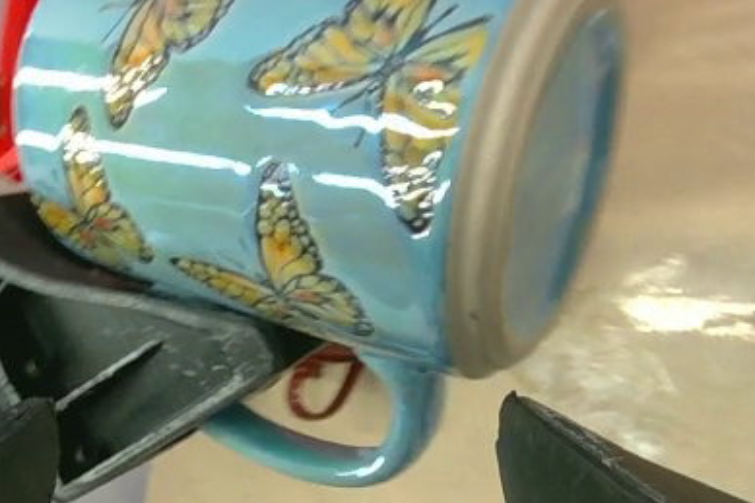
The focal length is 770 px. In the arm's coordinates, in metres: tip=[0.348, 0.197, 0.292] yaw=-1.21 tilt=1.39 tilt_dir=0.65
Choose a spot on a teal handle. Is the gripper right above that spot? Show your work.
Teal handle: pixel (307, 457)
Going straight down, the gripper lands at: (424, 436)
Error right in the picture ≈ -0.030 m
Error up in the picture ≈ -0.001 m
Picture right, in the arm's axes = (cos(yaw), sin(yaw)) = (cos(-1.21), sin(-1.21)) = (0.353, -0.936)
Picture up, in the arm's axes = (-sin(yaw), cos(yaw)) = (0.936, 0.353)
Move = error right · picture right + error up · picture up = -0.030 · (0.353, -0.936) + (-0.001) · (0.936, 0.353) = (-0.012, 0.028) m
Target = tip + move = (0.348, 0.197) + (-0.012, 0.028) = (0.336, 0.225) m
Distance to move = √((-0.012)² + 0.028²) = 0.030 m
Lined up (within 0.02 m)? 0.030 ≥ 0.02, so no
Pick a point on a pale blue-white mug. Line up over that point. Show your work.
Pale blue-white mug: pixel (340, 136)
Going straight down, the gripper lands at: (424, 436)
Error right in the picture ≈ 0.041 m (measured in the arm's xy plane; from this camera angle, the point appears left of the landing spot)
Error up in the picture ≈ 0.035 m
Picture right, in the arm's axes = (cos(yaw), sin(yaw)) = (cos(-1.21), sin(-1.21)) = (0.353, -0.936)
Picture up, in the arm's axes = (-sin(yaw), cos(yaw)) = (0.936, 0.353)
Move = error right · picture right + error up · picture up = 0.041 · (0.353, -0.936) + 0.035 · (0.936, 0.353) = (0.047, -0.026) m
Target = tip + move = (0.348, 0.197) + (0.047, -0.026) = (0.395, 0.171) m
Distance to move = √(0.047² + (-0.026)²) = 0.054 m
Lined up to begin with (within 0.02 m)? 0.054 ≥ 0.02, so no
